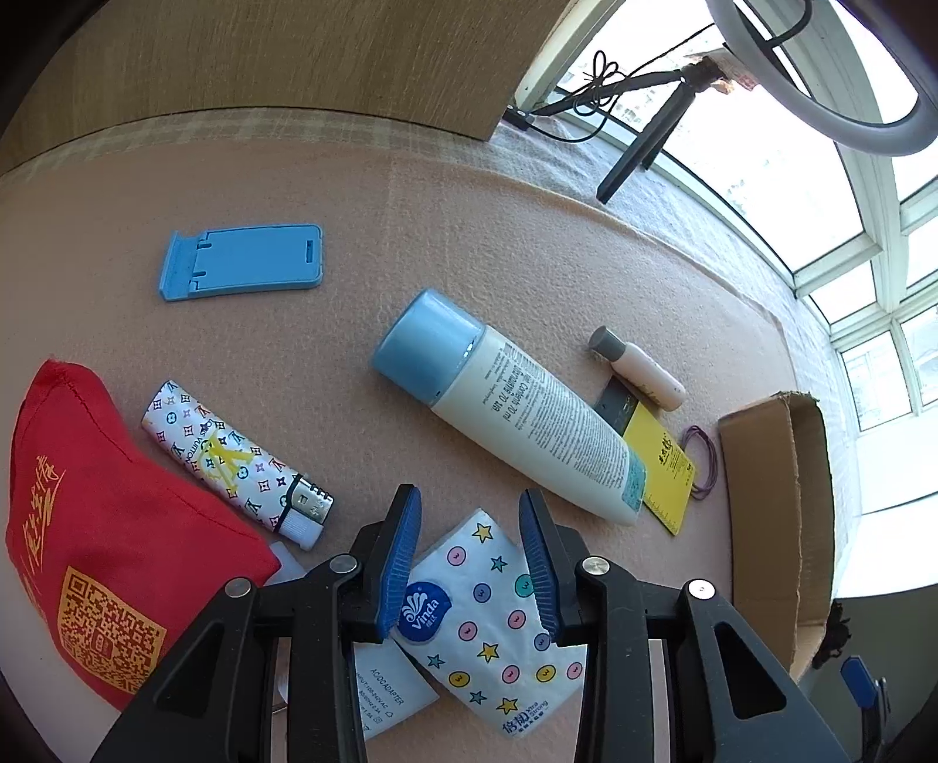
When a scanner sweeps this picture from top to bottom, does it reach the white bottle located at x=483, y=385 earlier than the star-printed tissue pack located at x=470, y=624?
yes
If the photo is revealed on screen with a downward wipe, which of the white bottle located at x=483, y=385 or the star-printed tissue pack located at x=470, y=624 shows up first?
the white bottle
